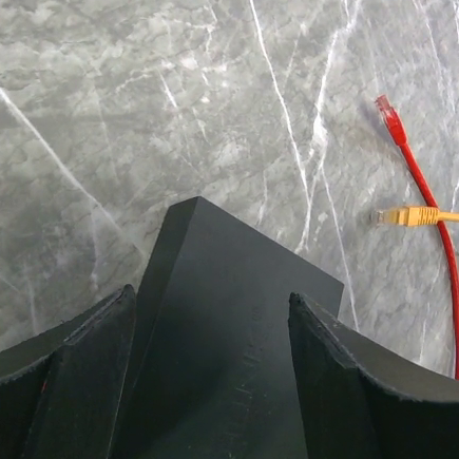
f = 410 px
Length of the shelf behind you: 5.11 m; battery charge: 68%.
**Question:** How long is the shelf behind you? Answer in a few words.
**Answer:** 5.11 m

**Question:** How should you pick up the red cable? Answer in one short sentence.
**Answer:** Grip it gently by the plug end and lift it without pinching or sharply bending the cord.

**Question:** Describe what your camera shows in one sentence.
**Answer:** A black box lies between two dark gripper fingers on a grey marble-patterned surface, with the ends of a red cable and an orange-yellow cable at the right.

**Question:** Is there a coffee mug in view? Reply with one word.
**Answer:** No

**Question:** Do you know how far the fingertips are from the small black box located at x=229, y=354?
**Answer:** Roughly 34 millimetres.

